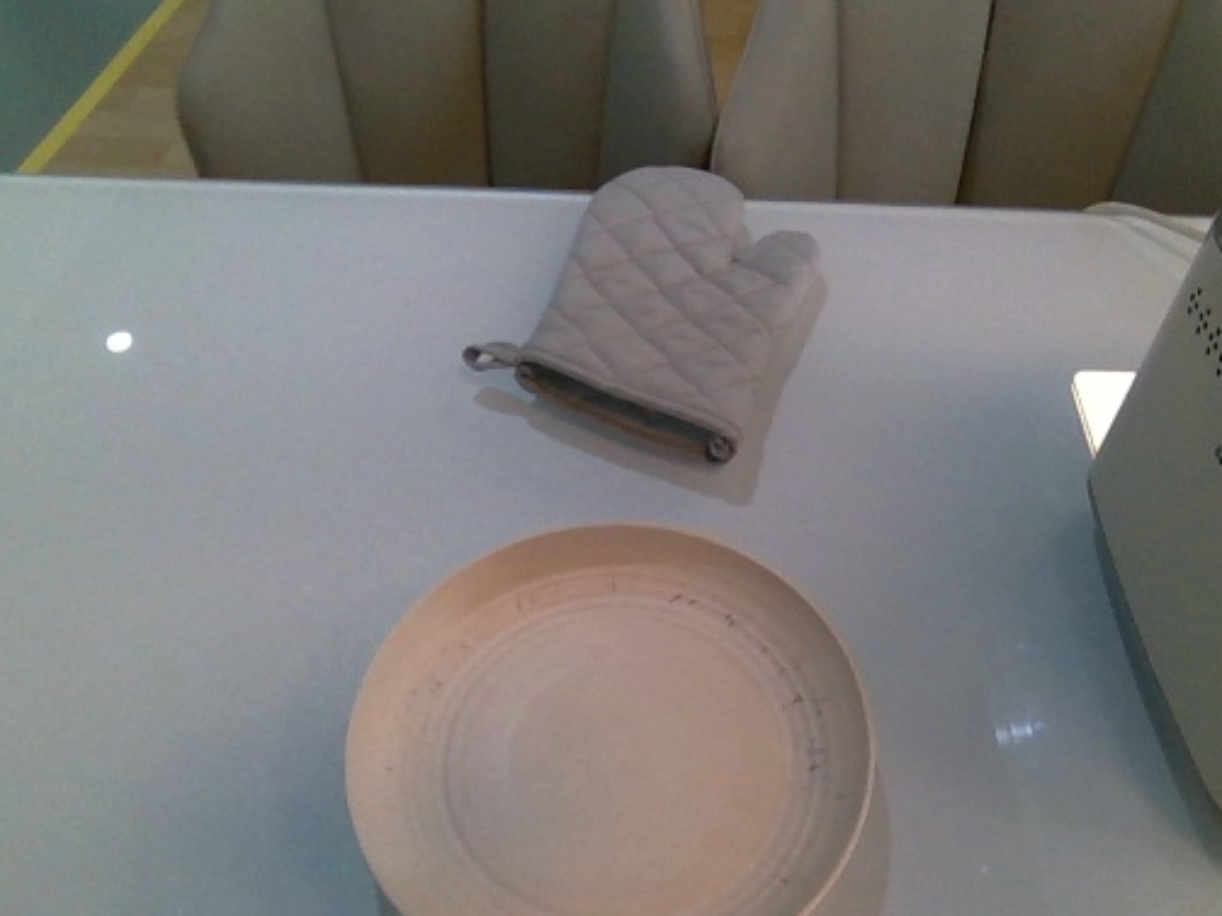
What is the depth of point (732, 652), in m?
0.467
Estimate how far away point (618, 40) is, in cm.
84.0
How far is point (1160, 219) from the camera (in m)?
0.742
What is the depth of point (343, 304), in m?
1.087
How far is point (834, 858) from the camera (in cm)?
38.3
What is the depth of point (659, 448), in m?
0.570
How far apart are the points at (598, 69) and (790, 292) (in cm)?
37.9
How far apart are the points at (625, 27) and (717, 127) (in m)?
0.165
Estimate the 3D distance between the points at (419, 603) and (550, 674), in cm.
7.2
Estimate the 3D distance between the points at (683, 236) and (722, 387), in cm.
17.2
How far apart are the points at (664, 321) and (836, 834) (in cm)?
34.7
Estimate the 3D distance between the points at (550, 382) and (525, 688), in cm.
21.5
